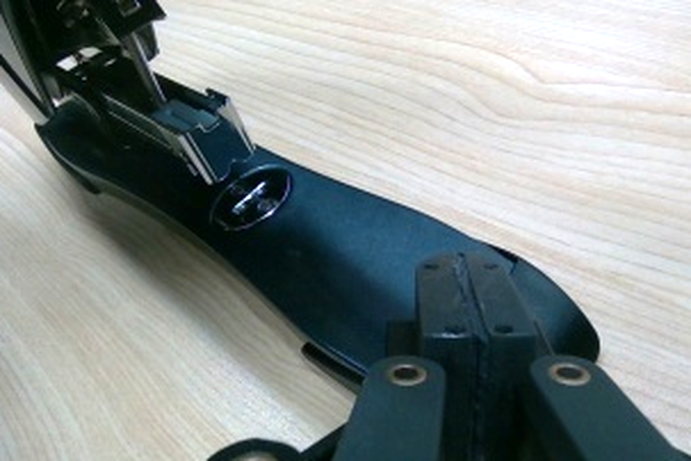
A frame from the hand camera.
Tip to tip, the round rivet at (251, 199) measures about 0.027 metres.
